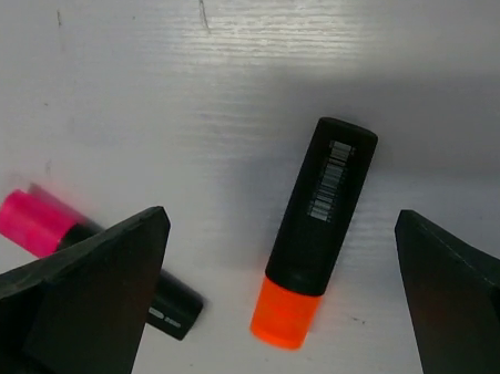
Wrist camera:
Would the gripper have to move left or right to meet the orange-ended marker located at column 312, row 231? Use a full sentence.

Relative to the gripper, the orange-ended marker located at column 312, row 231 is on the right.

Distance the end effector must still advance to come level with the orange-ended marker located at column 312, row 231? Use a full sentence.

The approach depth from the fingertips to the orange-ended marker located at column 312, row 231 is about 0.4 inches.

